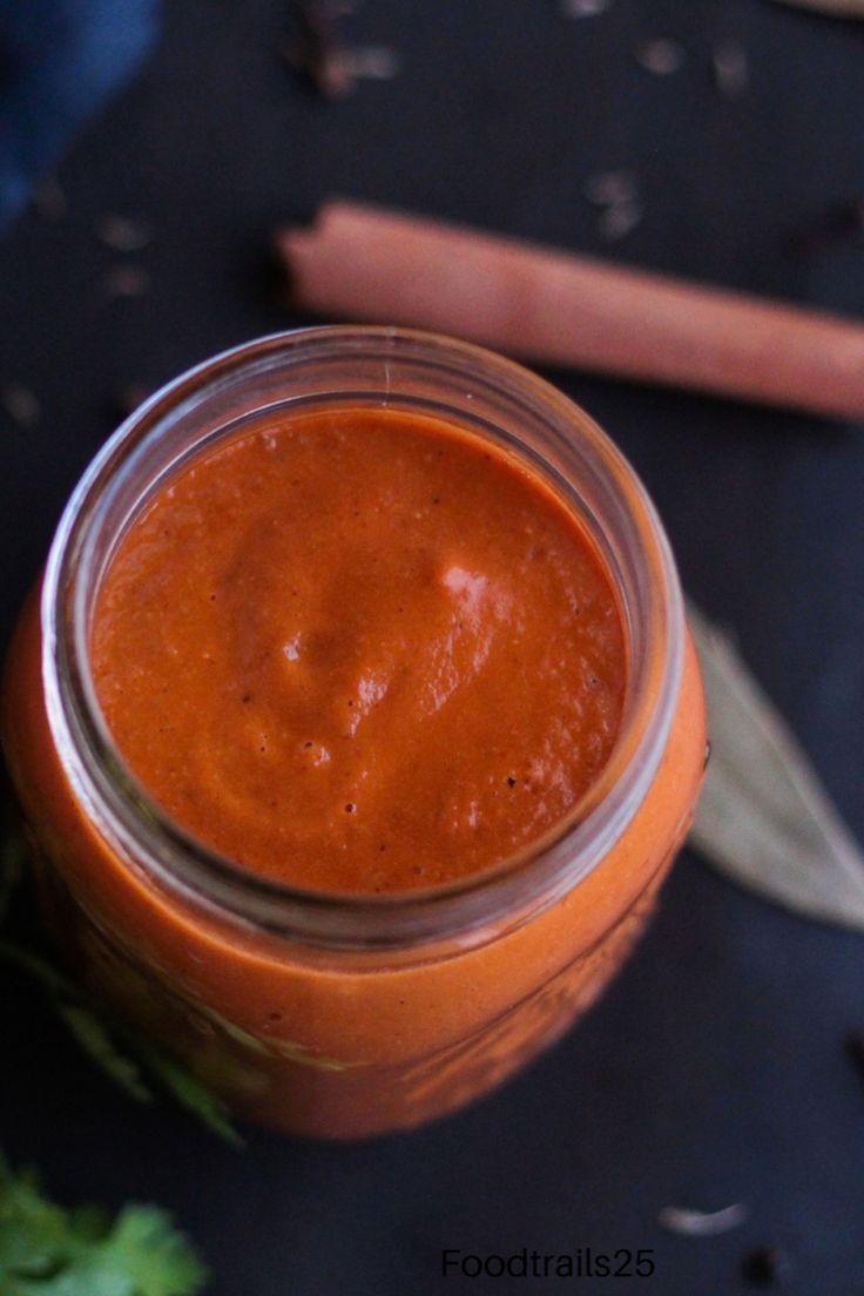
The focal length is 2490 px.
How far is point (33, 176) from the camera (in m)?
0.36
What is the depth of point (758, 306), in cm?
36.3
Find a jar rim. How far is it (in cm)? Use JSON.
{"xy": [290, 900], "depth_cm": 24.7}
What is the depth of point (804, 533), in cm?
36.0
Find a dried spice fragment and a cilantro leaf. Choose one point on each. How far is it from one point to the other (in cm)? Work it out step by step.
Dried spice fragment: pixel (701, 1220), depth ~ 34.1 cm
Cilantro leaf: pixel (187, 1091), depth ~ 31.6 cm
Difference across the image ~ 7.2 cm
Depth difference = 34.1 - 31.6 = 2.5 cm
Total distance = sqrt(difference across the image**2 + depth difference**2) = sqrt(7.2**2 + 2.5**2) = 7.6 cm
